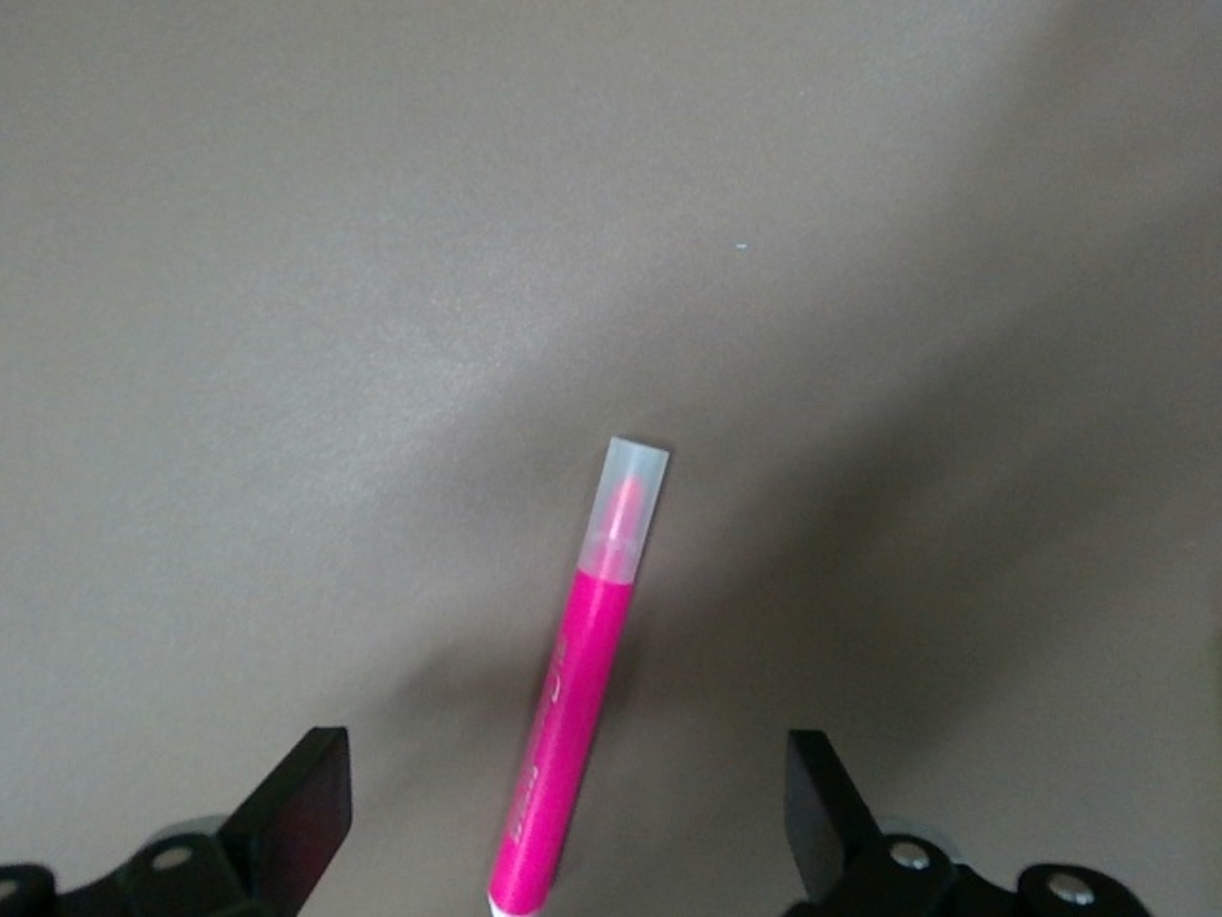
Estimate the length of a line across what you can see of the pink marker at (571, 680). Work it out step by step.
Actual span ≈ 1.6 cm
Opposite edges: (546, 674), (605, 690)
Span in pixels = sqrt((605 - 546)^2 + (690 - 674)^2) = 61 px
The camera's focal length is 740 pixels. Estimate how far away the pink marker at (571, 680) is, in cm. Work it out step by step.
Depth = focal length * actual span / span in pixels = 740 * 1.6 / 61 = 19.4 cm
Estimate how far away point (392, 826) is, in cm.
19.6
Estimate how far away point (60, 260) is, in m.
0.182
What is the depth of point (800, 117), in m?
0.190
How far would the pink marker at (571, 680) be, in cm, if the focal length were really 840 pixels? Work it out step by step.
Depth = focal length * actual span / span in pixels = 840 * 1.6 / 61 = 22.0 cm
